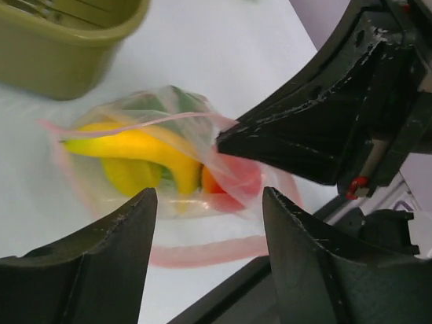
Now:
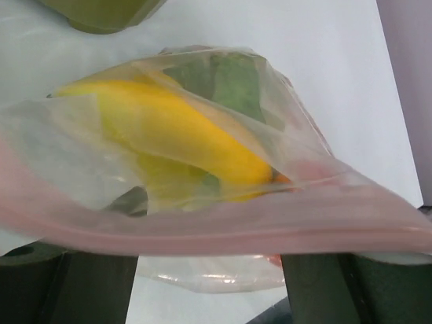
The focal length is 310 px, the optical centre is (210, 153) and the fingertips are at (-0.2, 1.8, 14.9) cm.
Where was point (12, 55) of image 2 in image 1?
[21, 127]
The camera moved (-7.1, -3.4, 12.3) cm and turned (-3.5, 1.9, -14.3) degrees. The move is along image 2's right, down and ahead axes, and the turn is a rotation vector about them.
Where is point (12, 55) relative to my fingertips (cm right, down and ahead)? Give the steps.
Match in image 1: (21, 127)
Lens distortion: small
Without the rotation = (21, 127) rotated by (3.5, -1.9, 14.3) degrees = (20, 58)
Parallax in x = 20 - 12 = 8 px, too small to triangulate
Estimated depth ~ 23.6 cm
Right of the camera = (x - centre x) * depth / focal length = (12 - 210) * 23.6 / 310 = -15.1 cm
Down from the camera = (y - centre y) * depth / focal length = (55 - 153) * 23.6 / 310 = -7.5 cm
From the fingertips = (right, down, depth) - fingertips = (-15.1, -7.5, 23.6) - (-0.2, 1.8, 14.9) = (-14.9, -9.3, 8.7) cm
Between the fingers? no
